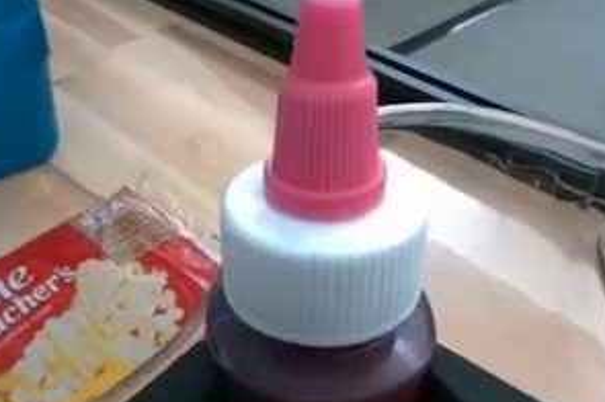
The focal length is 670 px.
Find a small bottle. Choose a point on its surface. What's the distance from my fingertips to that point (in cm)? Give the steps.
Where the fingertips would meet: pixel (327, 374), depth ≈ 10.9 cm
Small bottle: pixel (318, 308), depth ≈ 8.1 cm
Ahead = object depth - fingertip depth = 8.1 - 10.9 = -2.8 cm
Right of the fingertips ≈ -0.4 cm
Down from the fingertips ≈ -1.3 cm
Straight-line distance = √(ahead² + right² + down²) = √((-2.8)² + (-0.4)² + (-1.3)²) = 3.1 cm
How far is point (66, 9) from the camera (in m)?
0.424
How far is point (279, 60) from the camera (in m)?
0.355
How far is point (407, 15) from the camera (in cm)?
230.3
